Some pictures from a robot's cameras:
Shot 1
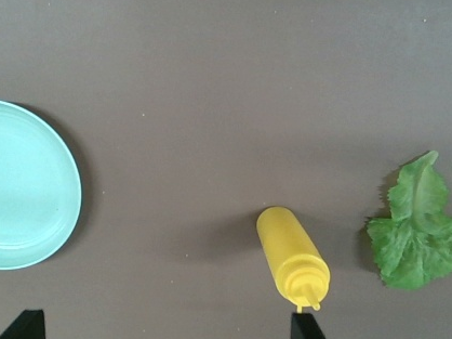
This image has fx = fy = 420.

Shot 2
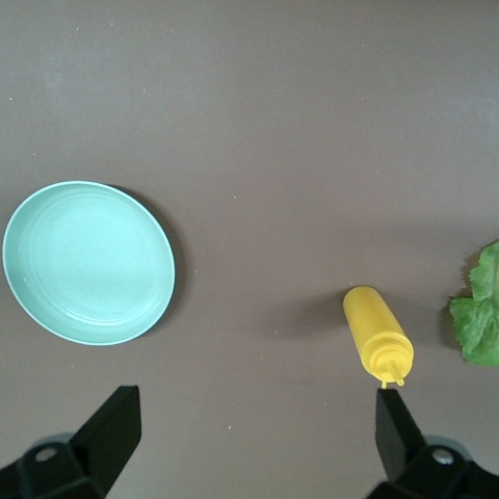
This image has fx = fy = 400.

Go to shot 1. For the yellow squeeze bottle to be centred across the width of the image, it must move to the left.
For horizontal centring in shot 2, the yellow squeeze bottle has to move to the left.
